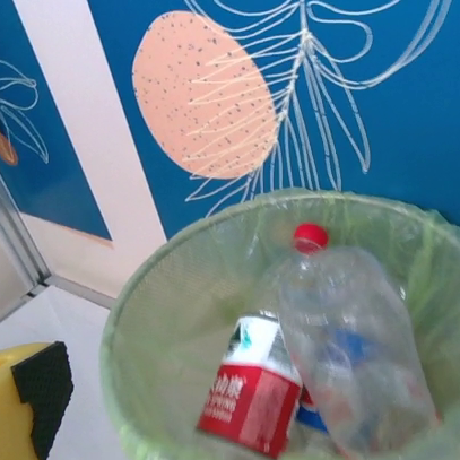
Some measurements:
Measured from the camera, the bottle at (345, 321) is 34.2 centimetres away.
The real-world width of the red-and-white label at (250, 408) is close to 6.1 centimetres.
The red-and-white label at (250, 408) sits 30.2 centimetres from the camera.
